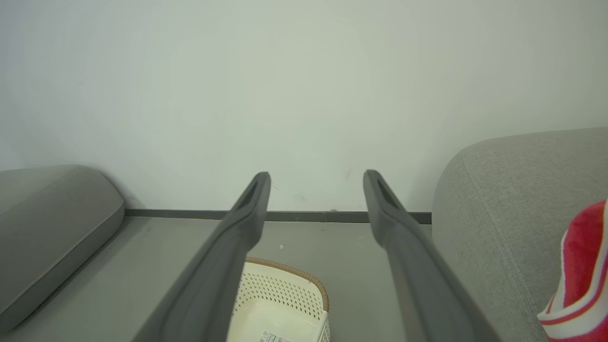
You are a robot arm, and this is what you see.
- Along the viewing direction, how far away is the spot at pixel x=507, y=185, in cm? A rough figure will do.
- 28 centimeters
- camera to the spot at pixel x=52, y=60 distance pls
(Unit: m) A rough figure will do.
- 0.67 meters
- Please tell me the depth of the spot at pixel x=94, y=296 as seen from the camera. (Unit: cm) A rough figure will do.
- 71 centimeters
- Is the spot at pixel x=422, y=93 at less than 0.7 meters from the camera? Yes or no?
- yes
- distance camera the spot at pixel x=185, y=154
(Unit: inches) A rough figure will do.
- 30 inches
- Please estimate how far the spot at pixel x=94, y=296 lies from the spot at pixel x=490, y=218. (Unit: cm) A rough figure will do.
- 105 centimeters
